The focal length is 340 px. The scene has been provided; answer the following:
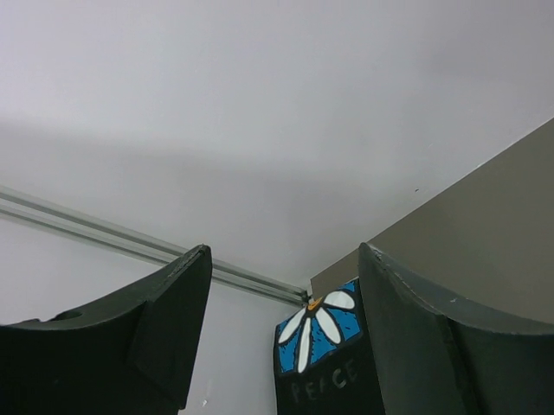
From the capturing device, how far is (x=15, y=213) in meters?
0.466

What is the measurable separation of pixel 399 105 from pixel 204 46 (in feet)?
0.796

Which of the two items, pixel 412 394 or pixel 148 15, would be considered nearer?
pixel 412 394

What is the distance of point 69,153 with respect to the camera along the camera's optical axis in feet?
1.422

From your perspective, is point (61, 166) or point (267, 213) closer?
point (61, 166)

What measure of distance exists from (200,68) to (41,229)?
1.107ft

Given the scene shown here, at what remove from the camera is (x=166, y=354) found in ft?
0.313

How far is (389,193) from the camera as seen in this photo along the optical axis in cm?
54.1

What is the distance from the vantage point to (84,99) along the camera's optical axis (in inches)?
15.07

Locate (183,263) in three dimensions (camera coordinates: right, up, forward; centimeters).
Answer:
(-3.4, -1.9, 11.8)

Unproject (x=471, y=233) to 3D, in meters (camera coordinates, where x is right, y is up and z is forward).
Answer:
(0.272, -0.037, 0.481)

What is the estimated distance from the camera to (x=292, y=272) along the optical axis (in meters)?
0.693

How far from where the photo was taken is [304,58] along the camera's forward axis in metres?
0.368

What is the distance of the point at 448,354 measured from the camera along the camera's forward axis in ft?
0.216

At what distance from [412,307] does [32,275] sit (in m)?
0.515

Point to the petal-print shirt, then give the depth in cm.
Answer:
(323,341), 52.1 cm

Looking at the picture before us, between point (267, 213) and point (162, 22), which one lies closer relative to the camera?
point (162, 22)

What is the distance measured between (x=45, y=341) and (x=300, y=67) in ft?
1.232
